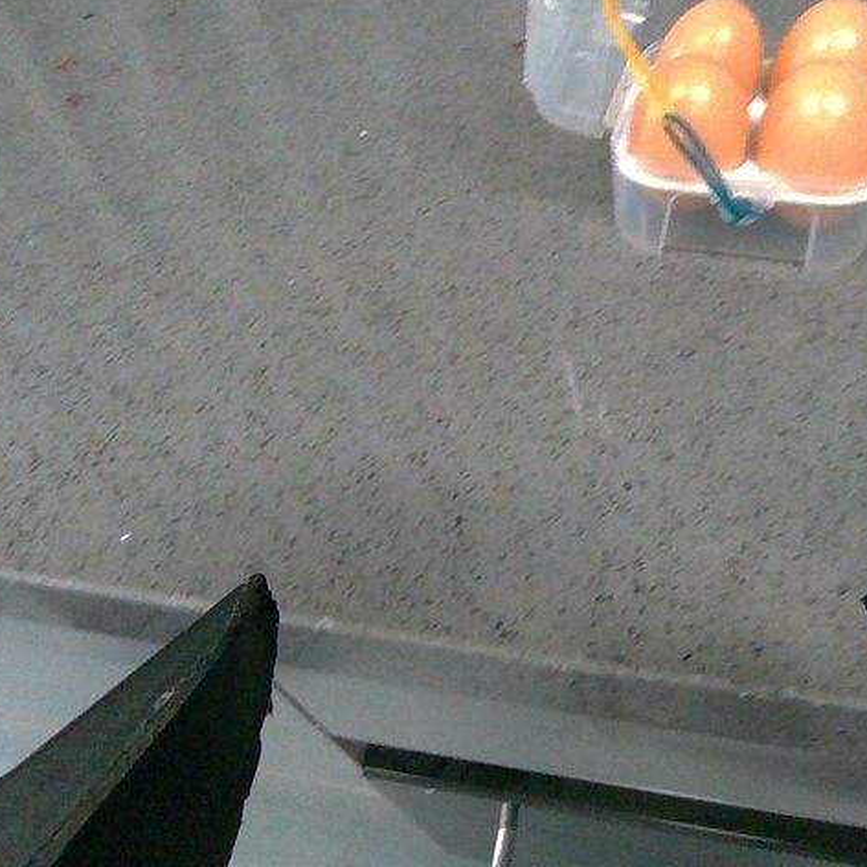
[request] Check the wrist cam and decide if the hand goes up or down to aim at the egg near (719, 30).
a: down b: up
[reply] b
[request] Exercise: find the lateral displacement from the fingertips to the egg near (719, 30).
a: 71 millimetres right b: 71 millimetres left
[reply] a
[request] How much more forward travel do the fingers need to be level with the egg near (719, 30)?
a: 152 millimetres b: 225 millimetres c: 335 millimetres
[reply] b
